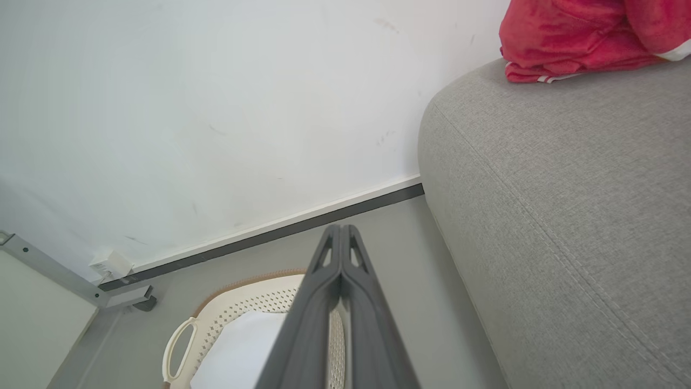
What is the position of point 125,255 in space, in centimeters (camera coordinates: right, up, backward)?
(-74.5, -14.2, -87.3)

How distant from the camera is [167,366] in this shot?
0.43m

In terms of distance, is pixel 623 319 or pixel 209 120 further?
pixel 209 120

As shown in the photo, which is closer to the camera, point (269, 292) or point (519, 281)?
point (519, 281)

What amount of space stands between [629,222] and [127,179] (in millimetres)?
931

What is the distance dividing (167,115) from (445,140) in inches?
23.42

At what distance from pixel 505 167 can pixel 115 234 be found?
1.05 meters

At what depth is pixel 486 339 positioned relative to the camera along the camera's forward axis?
0.45m

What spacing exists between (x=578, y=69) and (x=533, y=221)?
18.6 centimetres

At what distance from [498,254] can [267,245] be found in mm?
721

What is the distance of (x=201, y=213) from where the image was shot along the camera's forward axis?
76.8cm

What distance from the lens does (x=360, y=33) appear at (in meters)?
0.50

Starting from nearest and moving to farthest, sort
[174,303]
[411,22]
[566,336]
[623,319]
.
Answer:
[623,319] < [566,336] < [411,22] < [174,303]

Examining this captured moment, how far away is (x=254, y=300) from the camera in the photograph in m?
0.56

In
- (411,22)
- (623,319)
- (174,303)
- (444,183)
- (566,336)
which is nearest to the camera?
(623,319)

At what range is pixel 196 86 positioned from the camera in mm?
544

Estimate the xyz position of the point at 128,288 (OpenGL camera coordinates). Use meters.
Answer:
(-0.777, -0.271, -0.919)

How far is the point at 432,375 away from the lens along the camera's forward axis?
0.44 meters

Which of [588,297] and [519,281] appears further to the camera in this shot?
[519,281]

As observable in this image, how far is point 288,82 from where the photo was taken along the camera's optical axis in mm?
549

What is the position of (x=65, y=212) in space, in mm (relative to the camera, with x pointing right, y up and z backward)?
(-829, 5, -741)

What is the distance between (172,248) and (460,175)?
0.91 meters

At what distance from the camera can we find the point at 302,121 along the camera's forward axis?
23.86 inches
